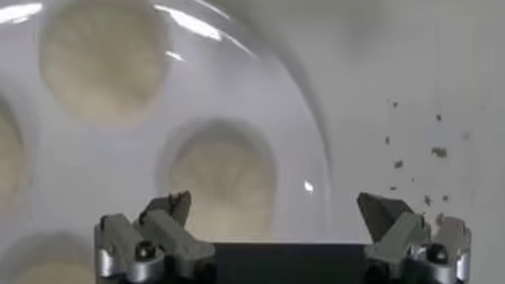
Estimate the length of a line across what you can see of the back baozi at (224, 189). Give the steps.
Actual size ≈ 7.6 cm
Opposite edges: (170, 189), (275, 189)
Size in pixels = 275 - 170 = 105 px
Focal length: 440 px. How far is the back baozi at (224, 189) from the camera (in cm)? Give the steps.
Distance from the camera = focal length × actual size / size in pixels = 440 × 7.6 / 105 = 31.8 cm
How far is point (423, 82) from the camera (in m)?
0.371
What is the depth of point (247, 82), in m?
0.322
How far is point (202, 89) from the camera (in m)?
0.319
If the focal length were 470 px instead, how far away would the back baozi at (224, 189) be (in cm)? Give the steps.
Distance from the camera = focal length × actual size / size in pixels = 470 × 7.6 / 105 = 34.0 cm
